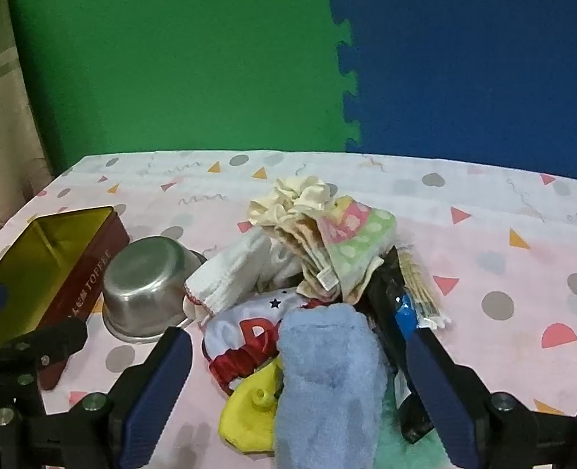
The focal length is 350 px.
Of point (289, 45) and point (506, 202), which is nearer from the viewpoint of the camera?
point (506, 202)

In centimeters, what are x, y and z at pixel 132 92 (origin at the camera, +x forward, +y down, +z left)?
(57.7, -27.1, 30.1)

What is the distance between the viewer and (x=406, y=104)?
1.402ft

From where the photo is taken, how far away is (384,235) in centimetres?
29.4

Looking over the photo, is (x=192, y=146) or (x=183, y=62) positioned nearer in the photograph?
(x=183, y=62)

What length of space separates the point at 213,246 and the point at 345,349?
22.7cm

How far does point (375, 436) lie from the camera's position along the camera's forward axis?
6.43 inches

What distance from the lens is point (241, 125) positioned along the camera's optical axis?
53.7cm

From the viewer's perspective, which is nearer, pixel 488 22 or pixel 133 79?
pixel 488 22

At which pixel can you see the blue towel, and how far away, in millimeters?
(329, 392), 178 millimeters

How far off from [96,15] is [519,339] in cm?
79.7

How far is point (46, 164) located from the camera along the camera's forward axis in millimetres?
717

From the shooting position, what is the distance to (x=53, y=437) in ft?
0.20

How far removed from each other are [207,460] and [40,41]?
89.2 centimetres

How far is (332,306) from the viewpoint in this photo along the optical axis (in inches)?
8.67

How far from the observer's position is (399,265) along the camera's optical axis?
0.27 meters

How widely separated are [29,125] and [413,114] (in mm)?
828

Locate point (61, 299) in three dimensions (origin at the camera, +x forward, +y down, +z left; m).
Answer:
(0.284, 0.063, 0.224)
